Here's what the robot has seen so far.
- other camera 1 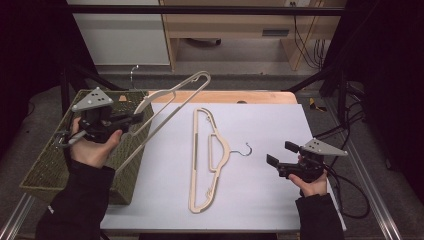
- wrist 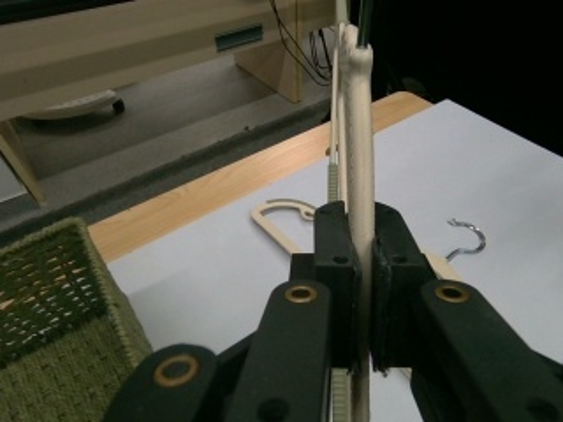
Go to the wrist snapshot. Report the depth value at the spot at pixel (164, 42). 4.5 ft
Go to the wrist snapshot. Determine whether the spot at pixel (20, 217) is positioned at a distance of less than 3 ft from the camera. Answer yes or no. no
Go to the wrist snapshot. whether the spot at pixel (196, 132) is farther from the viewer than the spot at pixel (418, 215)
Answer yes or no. yes
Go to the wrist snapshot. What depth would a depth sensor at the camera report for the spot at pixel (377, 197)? 1.7 ft
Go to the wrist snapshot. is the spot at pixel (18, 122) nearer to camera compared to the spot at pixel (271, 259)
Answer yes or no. no
